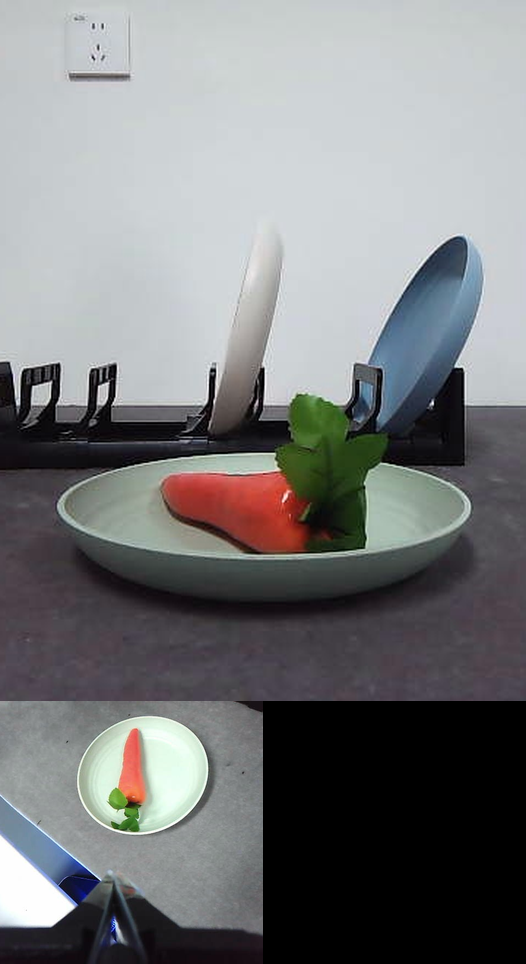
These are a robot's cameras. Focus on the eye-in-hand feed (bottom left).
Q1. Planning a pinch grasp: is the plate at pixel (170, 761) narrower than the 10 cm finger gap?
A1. No

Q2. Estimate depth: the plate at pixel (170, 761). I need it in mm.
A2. 394 mm

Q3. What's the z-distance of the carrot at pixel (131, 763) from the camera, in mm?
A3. 373 mm

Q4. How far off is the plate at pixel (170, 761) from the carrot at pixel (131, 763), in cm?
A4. 6.7 cm

